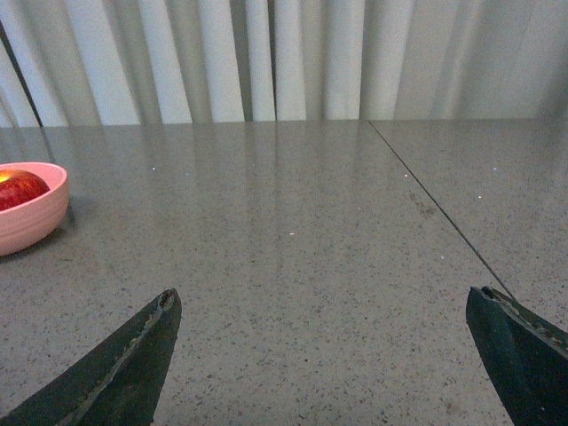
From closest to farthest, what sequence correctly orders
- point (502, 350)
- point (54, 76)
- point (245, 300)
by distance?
point (502, 350)
point (245, 300)
point (54, 76)

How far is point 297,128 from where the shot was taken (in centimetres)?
66.7

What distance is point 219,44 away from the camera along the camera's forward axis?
2.085 feet

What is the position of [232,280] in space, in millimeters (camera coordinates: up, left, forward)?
(-52, 43, 291)

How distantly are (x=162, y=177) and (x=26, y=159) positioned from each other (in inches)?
10.14

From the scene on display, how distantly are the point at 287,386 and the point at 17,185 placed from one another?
29.2cm

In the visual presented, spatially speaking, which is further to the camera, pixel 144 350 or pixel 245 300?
pixel 245 300

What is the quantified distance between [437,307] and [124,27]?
0.689 meters

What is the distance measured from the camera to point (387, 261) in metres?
0.311

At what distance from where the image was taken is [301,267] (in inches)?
12.02

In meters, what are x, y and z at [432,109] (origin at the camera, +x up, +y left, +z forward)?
(0.227, -0.312, 0.741)

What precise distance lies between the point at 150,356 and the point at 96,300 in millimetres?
225

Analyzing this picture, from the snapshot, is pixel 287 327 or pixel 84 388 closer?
pixel 84 388

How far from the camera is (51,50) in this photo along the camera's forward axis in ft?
2.137

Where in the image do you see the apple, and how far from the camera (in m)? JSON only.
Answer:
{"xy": [19, 190], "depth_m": 0.311}

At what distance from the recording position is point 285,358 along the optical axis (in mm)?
226

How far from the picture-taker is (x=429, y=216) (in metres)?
0.378

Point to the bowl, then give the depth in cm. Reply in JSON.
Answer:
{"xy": [31, 218], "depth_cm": 29.9}

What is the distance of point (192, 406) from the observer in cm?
19.9
